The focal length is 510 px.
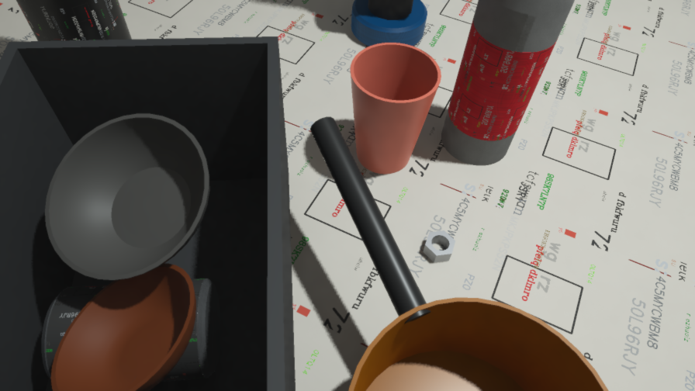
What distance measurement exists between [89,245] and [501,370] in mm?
331

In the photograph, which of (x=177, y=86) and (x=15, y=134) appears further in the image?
(x=177, y=86)

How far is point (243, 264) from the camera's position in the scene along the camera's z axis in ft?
1.525

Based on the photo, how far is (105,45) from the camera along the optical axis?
38.2cm

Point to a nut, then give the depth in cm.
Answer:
(441, 240), 48.6 cm

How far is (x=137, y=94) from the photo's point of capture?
421 mm

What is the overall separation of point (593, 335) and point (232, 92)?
1.231ft

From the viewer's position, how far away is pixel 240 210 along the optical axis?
0.500 m

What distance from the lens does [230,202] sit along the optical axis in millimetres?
505

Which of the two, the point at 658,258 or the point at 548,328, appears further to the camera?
the point at 658,258

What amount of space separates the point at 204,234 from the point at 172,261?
38 mm

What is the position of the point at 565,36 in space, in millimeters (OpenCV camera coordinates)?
(299, -219, 699)

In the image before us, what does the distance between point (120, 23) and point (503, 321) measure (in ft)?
1.540

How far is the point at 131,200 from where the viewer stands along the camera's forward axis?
380mm

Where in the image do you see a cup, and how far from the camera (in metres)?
(388,119), 0.460 metres

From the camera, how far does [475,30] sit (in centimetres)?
44.8

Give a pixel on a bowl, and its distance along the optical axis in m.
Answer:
(127, 197), 0.381 m

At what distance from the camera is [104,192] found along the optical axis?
38.0 centimetres

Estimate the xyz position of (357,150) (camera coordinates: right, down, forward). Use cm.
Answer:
(1.0, -4.8, 54.0)

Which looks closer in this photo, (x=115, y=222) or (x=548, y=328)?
(x=548, y=328)
